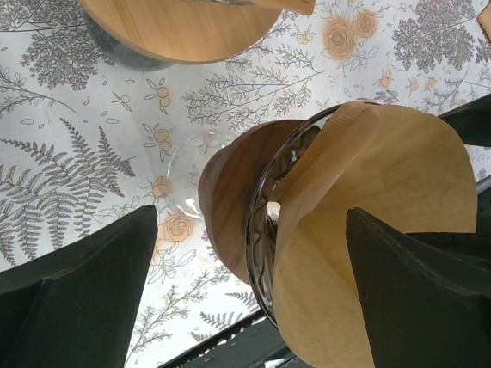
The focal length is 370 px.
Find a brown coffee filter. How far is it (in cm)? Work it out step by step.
Position in the image: (390, 168)
Endpoints: (282, 334), (442, 121)
Size in the image = √((442 - 282)² + (334 - 121)²) = 266 px
Actual size ≈ 11.1 cm
Depth = focal length · actual size / size in the image = 370 · 11.1 / 266 = 15.4 cm
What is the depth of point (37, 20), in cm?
27.1
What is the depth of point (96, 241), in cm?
10.2
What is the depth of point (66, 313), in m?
0.079
